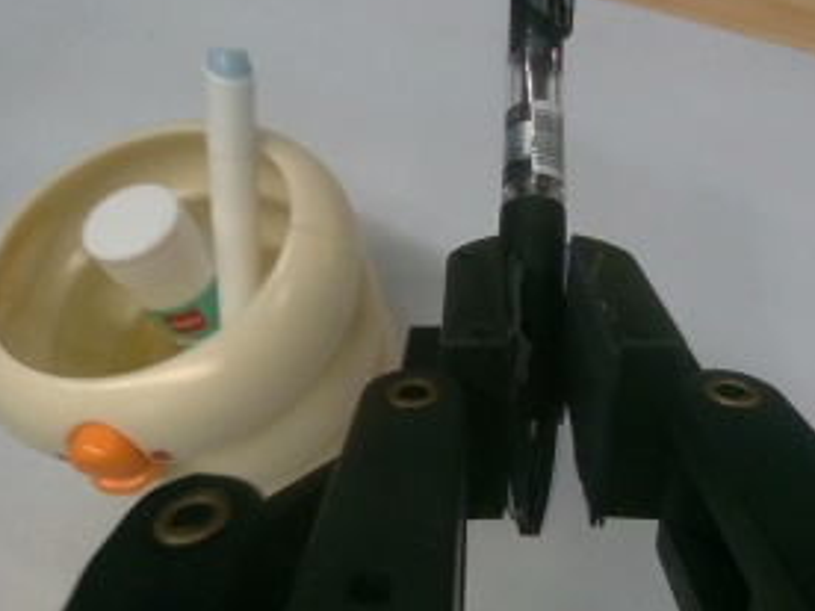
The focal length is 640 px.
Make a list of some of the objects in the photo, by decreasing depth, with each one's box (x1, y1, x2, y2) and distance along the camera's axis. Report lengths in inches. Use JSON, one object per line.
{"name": "white marker", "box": [204, 47, 260, 325], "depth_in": 6.6}
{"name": "white glue stick", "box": [83, 183, 219, 345], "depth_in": 6.4}

